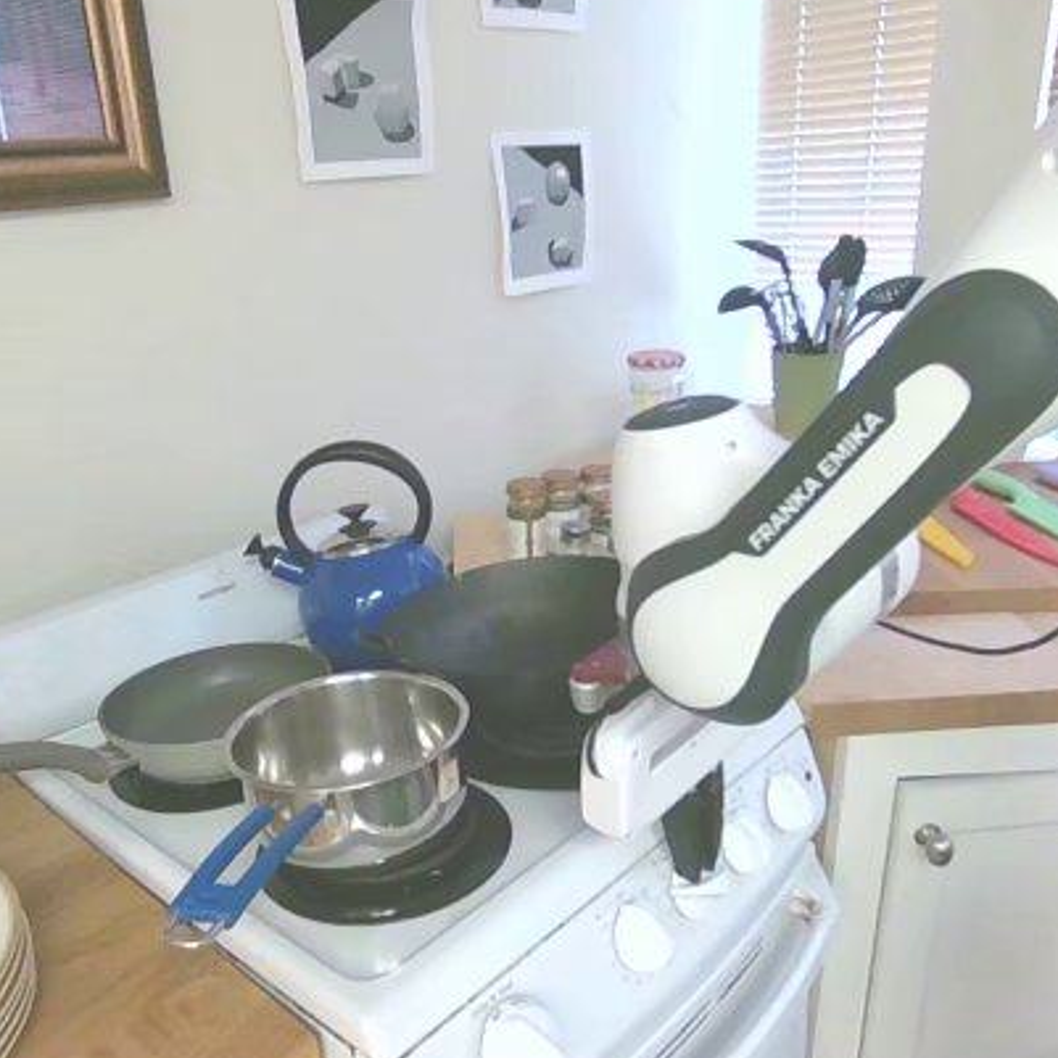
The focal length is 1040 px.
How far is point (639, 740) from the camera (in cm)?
63.0
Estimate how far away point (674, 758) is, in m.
0.66
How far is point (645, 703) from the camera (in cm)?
65.0
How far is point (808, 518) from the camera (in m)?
0.45
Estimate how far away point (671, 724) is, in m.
0.65
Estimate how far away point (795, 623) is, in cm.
47.0
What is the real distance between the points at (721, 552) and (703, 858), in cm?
33.7
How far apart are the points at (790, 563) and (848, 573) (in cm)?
2.5
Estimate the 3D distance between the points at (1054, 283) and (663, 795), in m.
0.38
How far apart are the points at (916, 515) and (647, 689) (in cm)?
25.0
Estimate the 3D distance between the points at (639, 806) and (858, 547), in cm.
26.4
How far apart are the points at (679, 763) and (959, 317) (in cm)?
35.5
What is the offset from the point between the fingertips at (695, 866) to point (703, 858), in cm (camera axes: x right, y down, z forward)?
0.1, -1.0, -1.8
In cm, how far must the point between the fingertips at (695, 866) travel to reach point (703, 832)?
4.1
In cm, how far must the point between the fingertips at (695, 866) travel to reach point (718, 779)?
7.5
